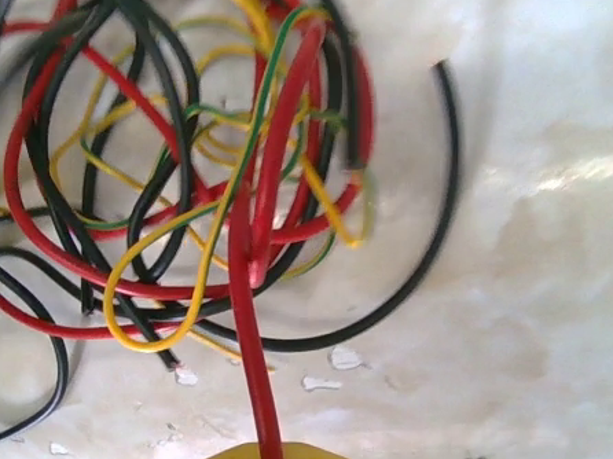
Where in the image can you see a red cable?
[253,331]

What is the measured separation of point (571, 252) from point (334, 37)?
0.251 feet

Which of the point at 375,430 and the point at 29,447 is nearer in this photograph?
the point at 375,430

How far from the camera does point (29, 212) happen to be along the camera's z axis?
159mm

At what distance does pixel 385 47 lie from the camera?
138mm

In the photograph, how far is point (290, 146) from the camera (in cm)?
14.0

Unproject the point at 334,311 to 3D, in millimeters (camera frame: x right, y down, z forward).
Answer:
(7, 22, 145)

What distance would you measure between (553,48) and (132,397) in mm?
146

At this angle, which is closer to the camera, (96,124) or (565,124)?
(565,124)

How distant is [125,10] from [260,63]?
0.118 ft

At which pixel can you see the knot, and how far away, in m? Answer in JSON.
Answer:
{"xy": [168, 139], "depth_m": 0.133}

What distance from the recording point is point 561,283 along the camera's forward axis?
0.13 meters

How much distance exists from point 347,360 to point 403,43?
0.269 feet

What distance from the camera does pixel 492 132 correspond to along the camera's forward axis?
0.14 m

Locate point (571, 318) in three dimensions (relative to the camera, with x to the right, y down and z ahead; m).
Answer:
(0.064, 0.022, 0.135)

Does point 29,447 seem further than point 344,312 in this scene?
Yes

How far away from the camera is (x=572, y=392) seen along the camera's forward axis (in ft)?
0.45

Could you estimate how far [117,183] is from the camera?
0.15 meters

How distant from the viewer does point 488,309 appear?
0.14 metres
